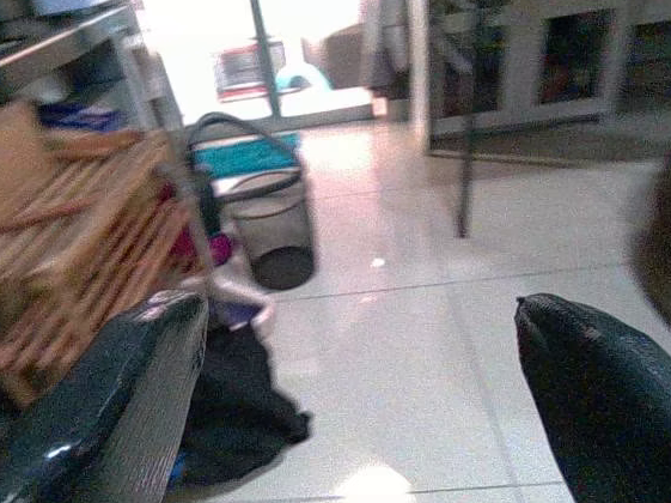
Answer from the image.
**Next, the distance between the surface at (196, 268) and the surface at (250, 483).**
About 20.7 in.

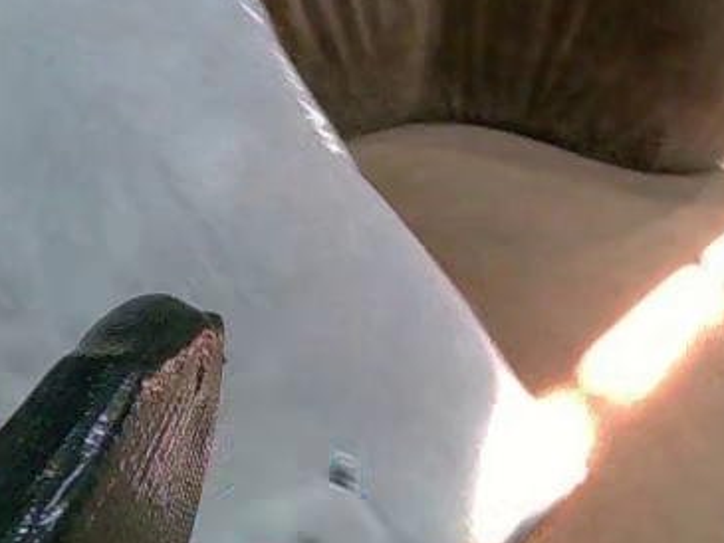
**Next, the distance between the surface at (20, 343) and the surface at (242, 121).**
About 5.3 in.

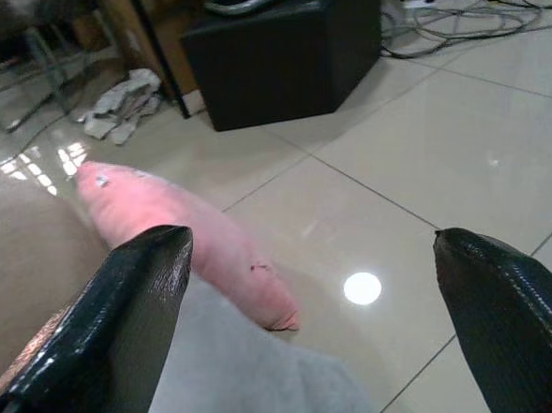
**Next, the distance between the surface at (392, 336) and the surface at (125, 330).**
About 25.1 in.

